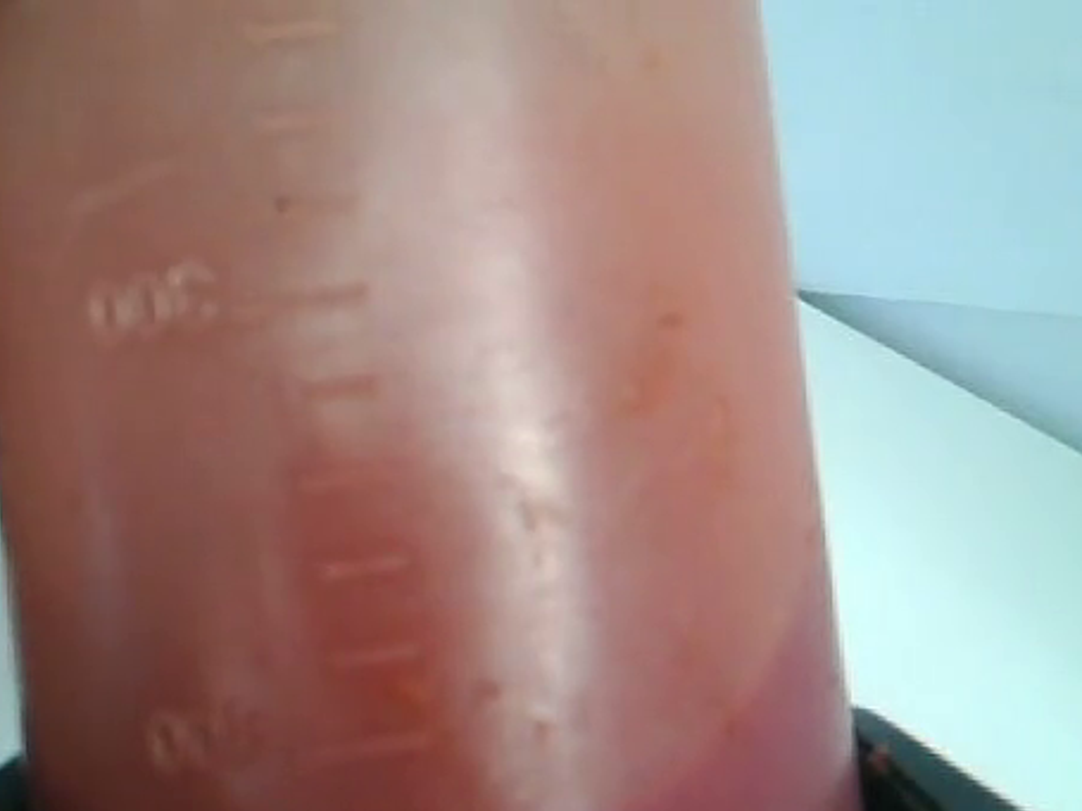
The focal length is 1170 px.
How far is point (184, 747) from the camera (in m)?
0.075
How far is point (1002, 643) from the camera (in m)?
0.321
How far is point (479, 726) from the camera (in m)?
0.073
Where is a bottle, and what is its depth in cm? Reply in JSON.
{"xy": [441, 712], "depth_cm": 7.2}
